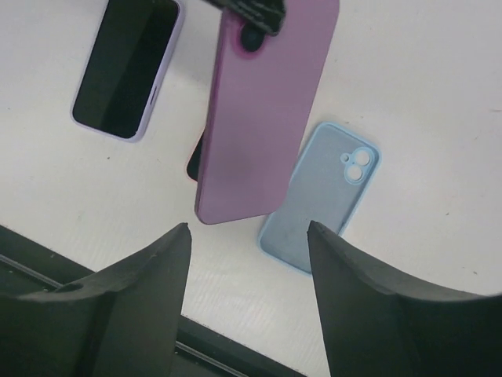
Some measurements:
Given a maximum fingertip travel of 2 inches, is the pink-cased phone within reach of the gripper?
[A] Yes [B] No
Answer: [B] No
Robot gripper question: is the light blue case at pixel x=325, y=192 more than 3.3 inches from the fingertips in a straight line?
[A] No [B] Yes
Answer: [B] Yes
